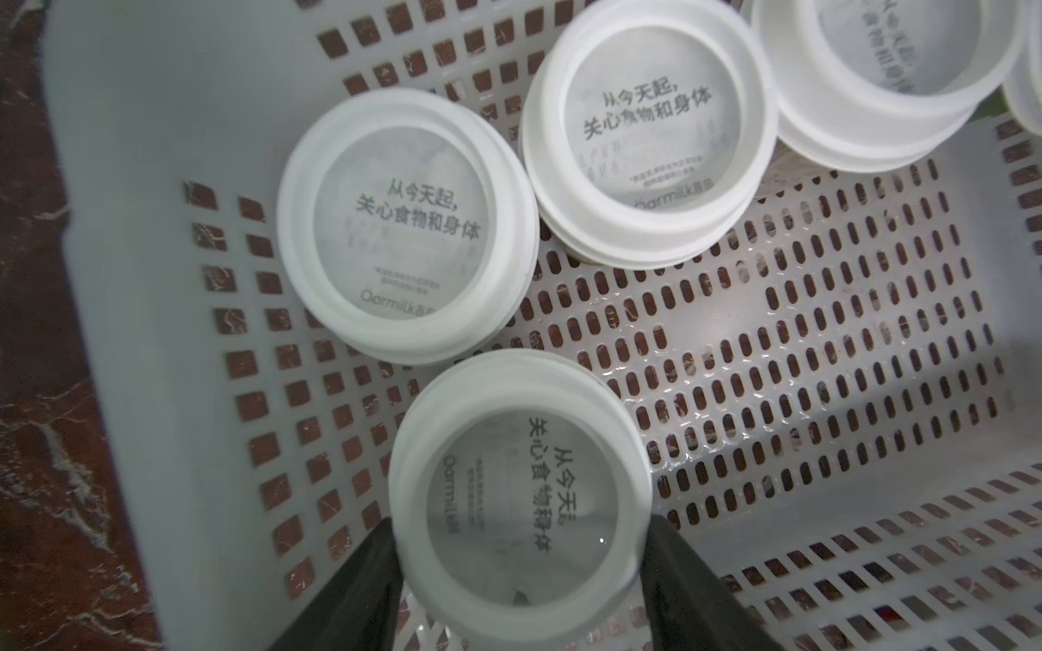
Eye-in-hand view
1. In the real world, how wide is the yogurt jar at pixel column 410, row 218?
7.2 centimeters
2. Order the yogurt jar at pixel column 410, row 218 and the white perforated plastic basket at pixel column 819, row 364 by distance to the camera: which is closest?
the yogurt jar
